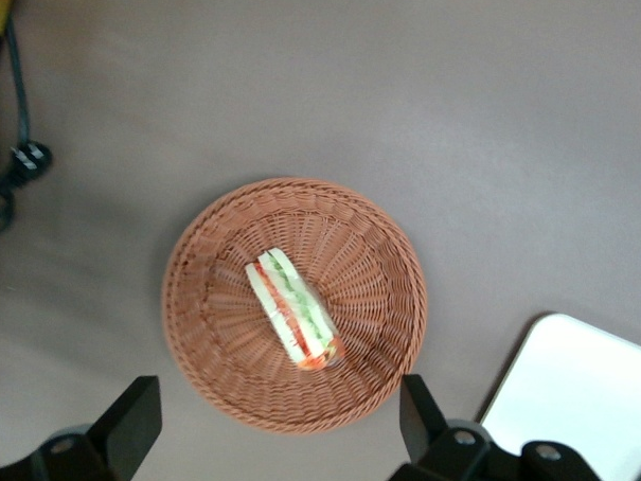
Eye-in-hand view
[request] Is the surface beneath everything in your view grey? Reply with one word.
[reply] Yes
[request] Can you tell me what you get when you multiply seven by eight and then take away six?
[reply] You get fifty.
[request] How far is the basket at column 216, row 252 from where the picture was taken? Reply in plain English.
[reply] The basket at column 216, row 252 sits 486 mm from the camera.
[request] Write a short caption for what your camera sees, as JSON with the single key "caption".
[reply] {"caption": "A wrapped sandwich in a round woven basket on a grey surface"}
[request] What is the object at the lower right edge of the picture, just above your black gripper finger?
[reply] It is a flat, pale white panel with rounded corners.
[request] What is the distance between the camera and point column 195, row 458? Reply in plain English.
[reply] From the look of it, point column 195, row 458 is 543 mm from the camera.
